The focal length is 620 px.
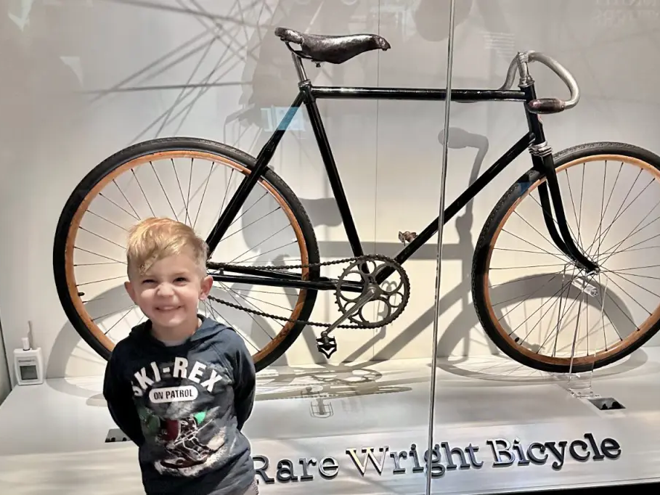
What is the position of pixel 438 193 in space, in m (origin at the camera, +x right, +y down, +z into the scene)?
(0.37, -0.18, 2.11)

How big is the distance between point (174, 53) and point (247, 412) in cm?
115

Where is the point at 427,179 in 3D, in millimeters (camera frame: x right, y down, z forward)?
(329, -229, 2094)

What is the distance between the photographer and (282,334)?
6.78 ft

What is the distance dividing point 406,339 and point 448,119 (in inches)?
32.4

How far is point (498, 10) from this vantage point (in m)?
1.99

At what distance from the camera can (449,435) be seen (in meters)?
1.89

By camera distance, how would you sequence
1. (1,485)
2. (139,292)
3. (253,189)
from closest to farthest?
(139,292) < (1,485) < (253,189)

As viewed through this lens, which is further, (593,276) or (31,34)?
(593,276)

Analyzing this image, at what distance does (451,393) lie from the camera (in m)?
2.11

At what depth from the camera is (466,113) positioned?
206 cm

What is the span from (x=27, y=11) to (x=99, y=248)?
727 mm

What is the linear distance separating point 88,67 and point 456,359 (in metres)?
1.60

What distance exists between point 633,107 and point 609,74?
0.51ft

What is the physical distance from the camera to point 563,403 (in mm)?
2061

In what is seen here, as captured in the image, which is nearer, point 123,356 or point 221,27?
point 123,356

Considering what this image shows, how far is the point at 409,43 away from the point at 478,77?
10.3 inches

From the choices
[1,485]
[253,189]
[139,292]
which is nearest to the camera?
[139,292]

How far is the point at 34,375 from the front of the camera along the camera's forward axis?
2.08m

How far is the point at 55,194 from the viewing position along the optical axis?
1.96 m

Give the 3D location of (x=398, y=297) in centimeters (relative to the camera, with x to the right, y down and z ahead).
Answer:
(24, 17, 212)

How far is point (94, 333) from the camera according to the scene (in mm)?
1953
